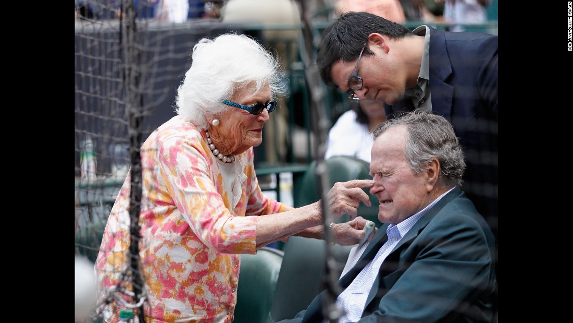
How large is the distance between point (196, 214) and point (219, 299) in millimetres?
645

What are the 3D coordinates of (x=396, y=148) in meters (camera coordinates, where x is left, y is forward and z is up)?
(-0.38, 4.30, 0.05)

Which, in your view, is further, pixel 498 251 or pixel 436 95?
pixel 436 95

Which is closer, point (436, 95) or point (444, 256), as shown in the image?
point (444, 256)

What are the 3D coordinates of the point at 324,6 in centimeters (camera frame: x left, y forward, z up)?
(-16, 526, 66)

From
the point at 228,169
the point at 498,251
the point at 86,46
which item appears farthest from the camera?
the point at 86,46

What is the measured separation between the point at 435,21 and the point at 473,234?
491 centimetres

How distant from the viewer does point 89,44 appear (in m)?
5.99

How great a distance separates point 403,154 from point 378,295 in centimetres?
52

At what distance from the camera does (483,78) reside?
4402 mm

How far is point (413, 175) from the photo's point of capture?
426cm

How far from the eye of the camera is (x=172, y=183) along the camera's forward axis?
399 cm

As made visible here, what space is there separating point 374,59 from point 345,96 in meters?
4.55

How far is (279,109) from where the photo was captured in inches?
372

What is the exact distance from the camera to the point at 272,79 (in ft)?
15.0

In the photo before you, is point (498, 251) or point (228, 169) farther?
point (228, 169)

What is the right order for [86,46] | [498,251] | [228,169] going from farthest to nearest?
[86,46] → [228,169] → [498,251]

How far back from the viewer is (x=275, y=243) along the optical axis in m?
8.36

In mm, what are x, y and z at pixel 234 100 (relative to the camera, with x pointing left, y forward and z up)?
(182, 4316, 214)

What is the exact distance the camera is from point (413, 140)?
169 inches

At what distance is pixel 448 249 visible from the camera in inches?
153

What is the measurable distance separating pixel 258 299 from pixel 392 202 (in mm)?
1378

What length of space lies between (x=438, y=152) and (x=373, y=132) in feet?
1.48
